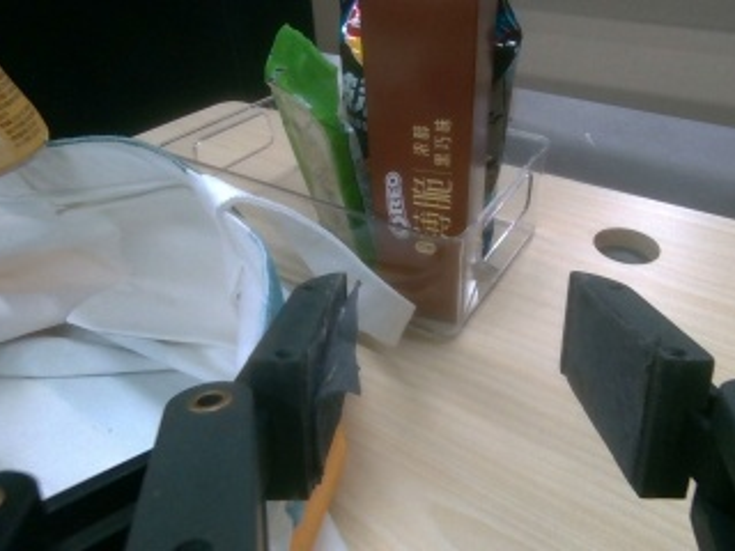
Along the camera's viewing axis, the point at column 407, row 47 is 22.0 cm out.
The distance from the camera to the point at column 281, row 483 comes out to 7.7 cm.
The depth of the point at column 203, row 184 is 19.5 cm.
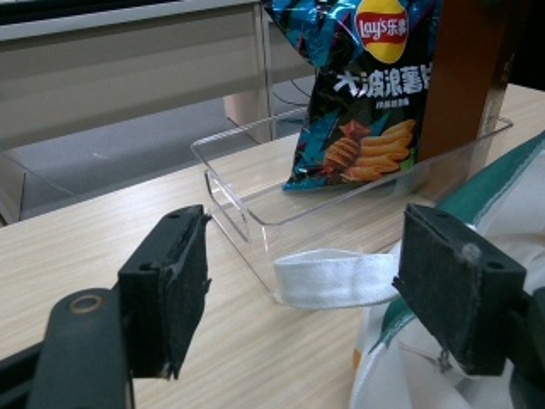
Along the camera's viewing axis, the point at column 181, row 307 is 7.8 cm out.
The distance from the camera to the point at column 72, row 62 comes out to 127.9 cm.
The depth of the point at column 493, row 215 is 15.7 cm.
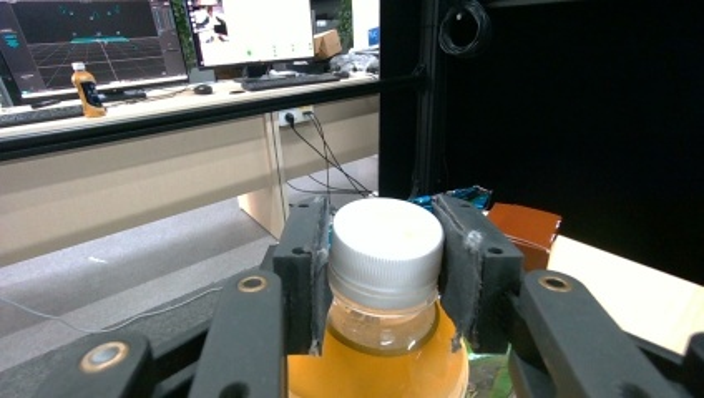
Along the camera's viewing axis, the point at column 117, row 226 is 129.1 cm out.
The distance from the camera to the point at column 42, row 194 comes out to 112.5 cm.
The depth of the point at column 454, row 354 is 8.7 cm.
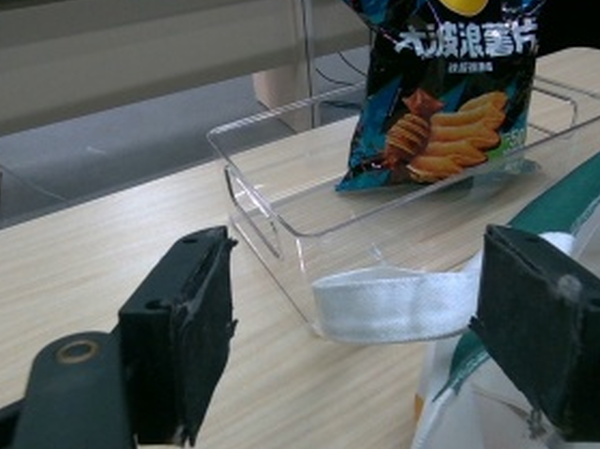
Along the camera's viewing axis, the point at column 504, row 48 is 30.6 cm out.
The distance from the camera to the point at column 515, row 61 comes out to 30.9 cm.
The depth of the point at column 104, row 136 is 207.7 cm.
